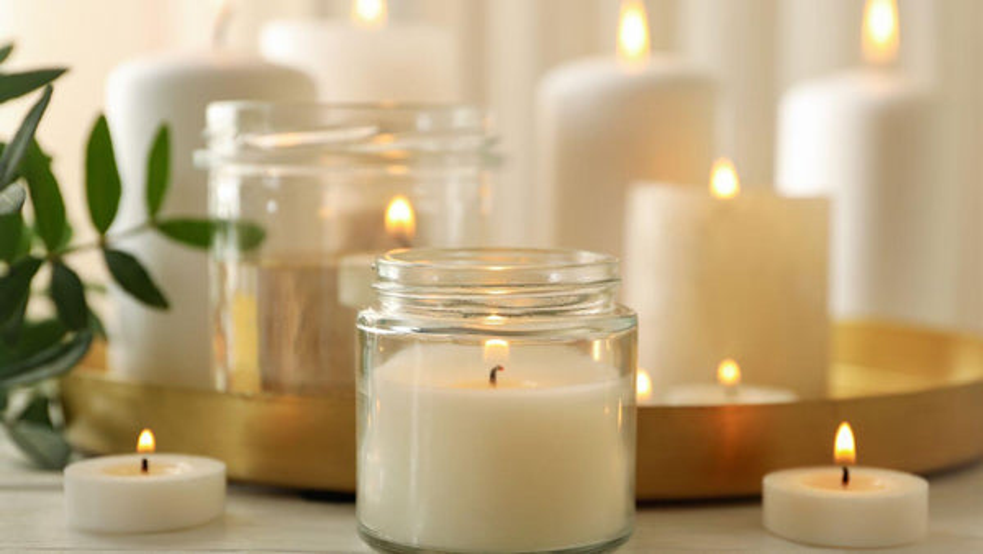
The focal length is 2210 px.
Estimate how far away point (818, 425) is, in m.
0.61
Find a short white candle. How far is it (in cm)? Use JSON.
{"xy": [728, 284], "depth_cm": 68.4}
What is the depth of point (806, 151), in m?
0.89
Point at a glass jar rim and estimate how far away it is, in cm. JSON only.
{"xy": [344, 133], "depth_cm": 64.5}
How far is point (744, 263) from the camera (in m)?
0.68
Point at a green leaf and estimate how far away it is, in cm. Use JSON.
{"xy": [102, 176], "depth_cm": 64.9}
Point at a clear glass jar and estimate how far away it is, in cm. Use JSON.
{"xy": [330, 223], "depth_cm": 65.9}
